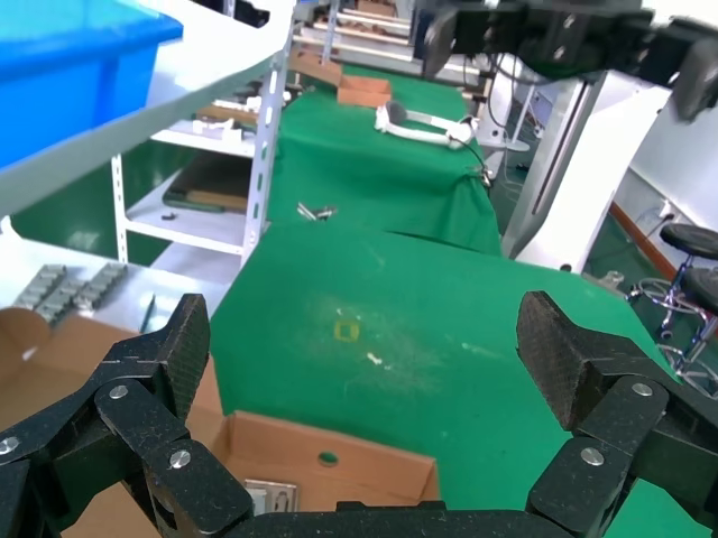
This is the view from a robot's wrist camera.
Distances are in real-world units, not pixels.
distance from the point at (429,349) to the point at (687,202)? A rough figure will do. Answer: Around 2711 mm.
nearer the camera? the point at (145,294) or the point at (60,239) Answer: The point at (145,294).
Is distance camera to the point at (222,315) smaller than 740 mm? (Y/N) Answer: Y.
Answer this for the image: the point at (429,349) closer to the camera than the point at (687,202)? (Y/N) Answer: Y.
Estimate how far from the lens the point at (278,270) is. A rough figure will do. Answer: Around 685 mm.
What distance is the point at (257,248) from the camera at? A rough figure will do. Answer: Around 721 mm.
